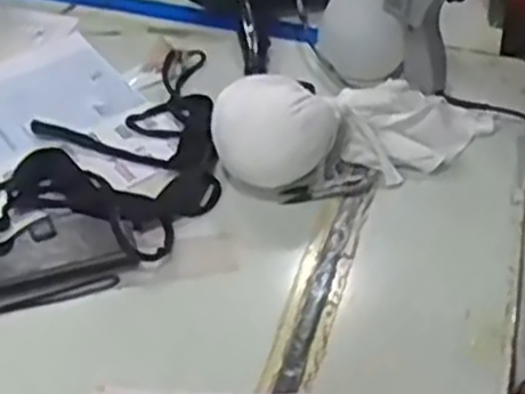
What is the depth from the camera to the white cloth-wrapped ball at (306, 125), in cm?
88.6
